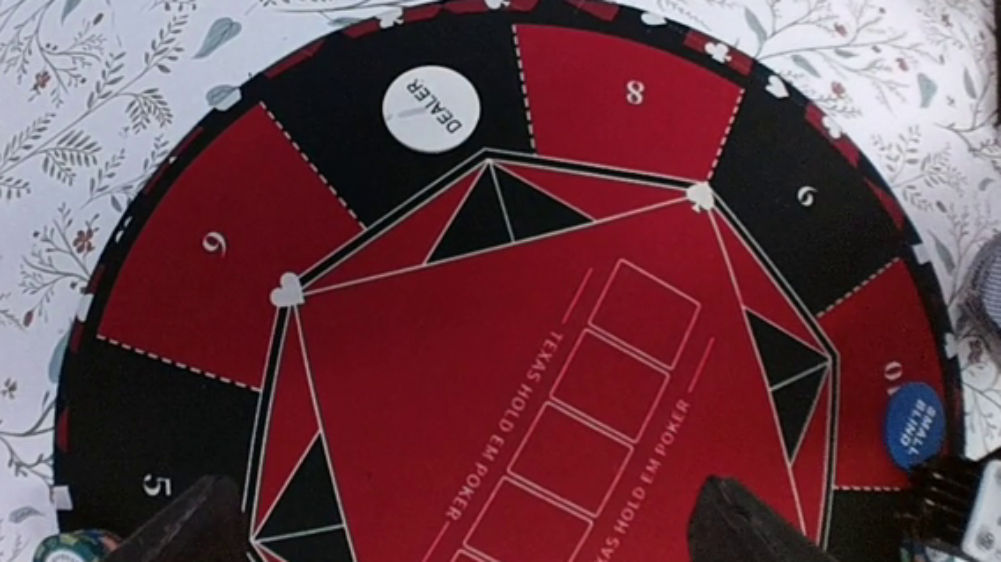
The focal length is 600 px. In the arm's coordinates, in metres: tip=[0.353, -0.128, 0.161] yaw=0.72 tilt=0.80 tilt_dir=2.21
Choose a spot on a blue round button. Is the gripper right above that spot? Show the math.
Blue round button: at (915, 416)
Where the gripper would land: (442, 460)
Gap right in the image ≈ 0.251 m
Gap up in the image ≈ -0.003 m
Image right, in the arm's axes = (cos(yaw), sin(yaw)) = (cos(0.72), sin(0.72)) = (0.752, 0.659)
Image up, in the arm's axes = (-sin(yaw), cos(yaw)) = (-0.659, 0.752)
Move = gap right · image right + gap up · image up = 0.251 · (0.752, 0.659) + (-0.003) · (-0.659, 0.752) = (0.191, 0.163) m
Target = tip + move = (0.353, -0.128) + (0.191, 0.163) = (0.544, 0.035) m
Length of the move = √(0.191² + 0.163²) = 0.251 m
Lined up (within 0.02 m)? 0.251 ≥ 0.02, so no
